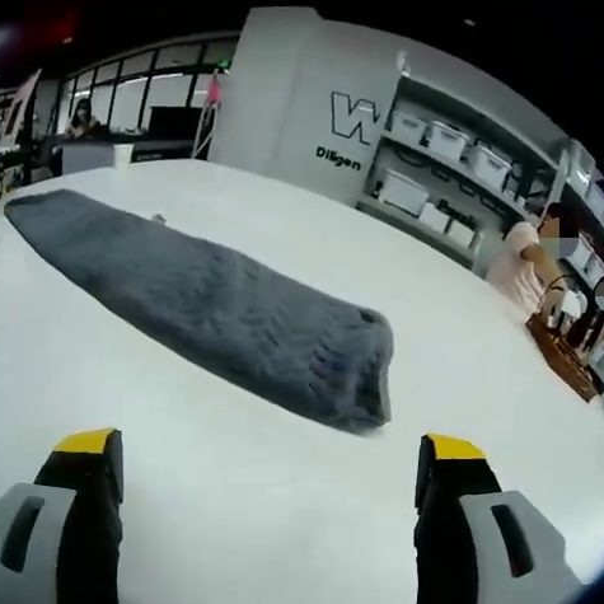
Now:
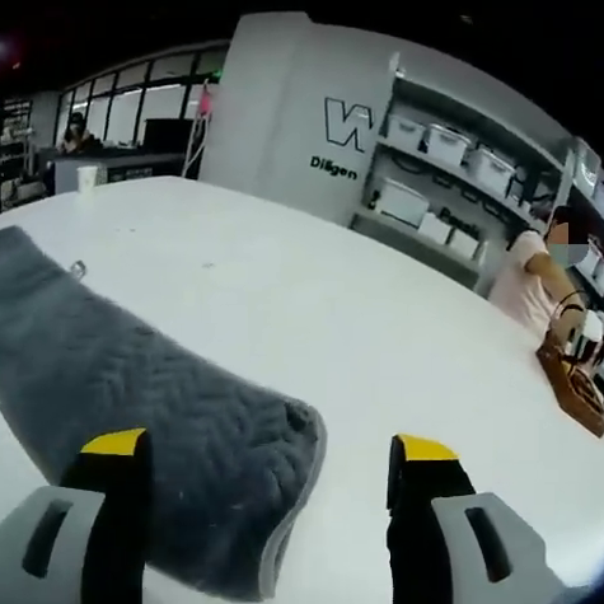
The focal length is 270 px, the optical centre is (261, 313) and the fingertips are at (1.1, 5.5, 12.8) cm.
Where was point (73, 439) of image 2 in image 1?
[218, 325]
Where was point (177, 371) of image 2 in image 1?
[286, 285]
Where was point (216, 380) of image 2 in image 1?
[311, 292]
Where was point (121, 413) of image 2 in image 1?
[254, 308]
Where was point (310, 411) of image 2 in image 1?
[376, 312]
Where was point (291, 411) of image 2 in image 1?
[363, 312]
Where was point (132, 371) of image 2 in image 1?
[254, 283]
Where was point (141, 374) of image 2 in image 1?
[262, 285]
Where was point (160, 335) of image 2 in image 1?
[261, 263]
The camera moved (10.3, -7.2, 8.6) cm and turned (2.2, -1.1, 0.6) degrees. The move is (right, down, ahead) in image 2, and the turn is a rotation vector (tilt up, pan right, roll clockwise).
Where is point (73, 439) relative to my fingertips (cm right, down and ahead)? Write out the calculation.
Same point in image 1: (218, 325)
Lens distortion: too large to triangulate
Depth by eye ≈ 14.4 cm
Right of the camera ≈ -13.6 cm
Down from the camera ≈ 9.1 cm
From the fingertips = (right, down, depth) − fingertips = (-13.6, 9.1, 14.4) − (1.1, 5.5, 12.8) = (-14.7, 3.6, 1.6) cm
Is that point where the fingertips would close? no
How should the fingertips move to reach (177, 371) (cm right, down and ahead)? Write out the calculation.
Same point in image 1: (286, 285)
Lens distortion: small
Corrected for the turn = (286, 285) rotated by (-2.2, 1.1, -0.6) degrees = (291, 295)
Disparity in x = 291 − 177 = 114 px
Pixels from centre = 291 − 261 = 30 px
Depth = (focal length × move right − pixels from centre × move ahead) / disparity = (270 × 10.3 − 30 × 8.6) / 114 = (2781 − 258) / 114 = 2523 / 114 = 22.1 cm
Right of the camera ≈ -7.3 cm
Down from the camera ≈ 5.0 cm
From the fingertips = (right, down, depth) − fingertips = (-7.3, 5.0, 22.1) − (1.1, 5.5, 12.8) = (-8.4, -0.5, 9.3) cm
Is that point where the fingertips would close? no
